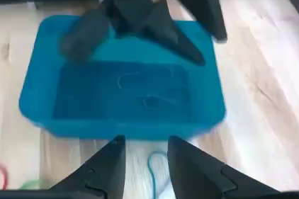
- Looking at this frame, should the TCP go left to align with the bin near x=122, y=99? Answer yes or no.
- Yes.
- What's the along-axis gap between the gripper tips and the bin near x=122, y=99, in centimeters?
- 16.7 cm.
